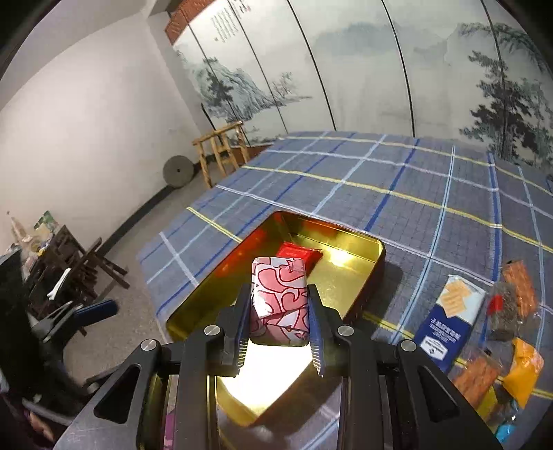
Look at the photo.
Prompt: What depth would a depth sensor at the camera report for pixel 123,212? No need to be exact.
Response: 2495 mm

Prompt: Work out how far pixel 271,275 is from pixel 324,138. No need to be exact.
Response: 623 mm

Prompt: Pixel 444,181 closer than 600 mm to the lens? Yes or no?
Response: yes

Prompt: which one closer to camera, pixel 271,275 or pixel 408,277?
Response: pixel 271,275

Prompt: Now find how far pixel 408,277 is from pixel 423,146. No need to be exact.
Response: 396 mm

